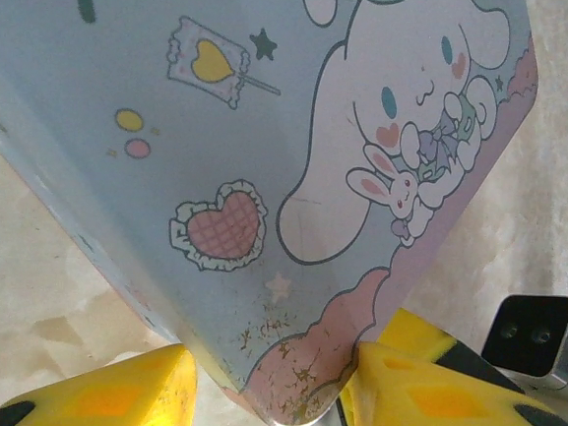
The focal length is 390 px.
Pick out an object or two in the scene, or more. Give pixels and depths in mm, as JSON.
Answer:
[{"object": "bench", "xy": [29, 308], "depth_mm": 110}]

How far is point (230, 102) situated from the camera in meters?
0.070

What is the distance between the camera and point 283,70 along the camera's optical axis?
7.6 centimetres

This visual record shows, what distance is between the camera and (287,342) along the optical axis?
0.080m

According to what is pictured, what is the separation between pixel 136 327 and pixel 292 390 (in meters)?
0.072

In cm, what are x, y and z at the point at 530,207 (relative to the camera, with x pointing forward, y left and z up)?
(36.9, -23.0, 0.5)

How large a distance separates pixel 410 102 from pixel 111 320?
11.3 cm

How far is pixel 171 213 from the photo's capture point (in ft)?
0.215

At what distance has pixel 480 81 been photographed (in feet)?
0.409

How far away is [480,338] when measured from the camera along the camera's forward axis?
307 mm

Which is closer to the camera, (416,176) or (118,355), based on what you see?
(416,176)

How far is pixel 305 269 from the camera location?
8.2 centimetres

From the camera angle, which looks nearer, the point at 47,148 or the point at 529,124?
the point at 47,148

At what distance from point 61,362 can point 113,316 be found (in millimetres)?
20

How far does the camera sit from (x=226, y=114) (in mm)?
70

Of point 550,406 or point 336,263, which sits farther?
point 550,406

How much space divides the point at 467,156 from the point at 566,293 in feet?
1.426

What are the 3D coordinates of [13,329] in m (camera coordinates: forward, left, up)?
(0.108, 0.079, -0.034)
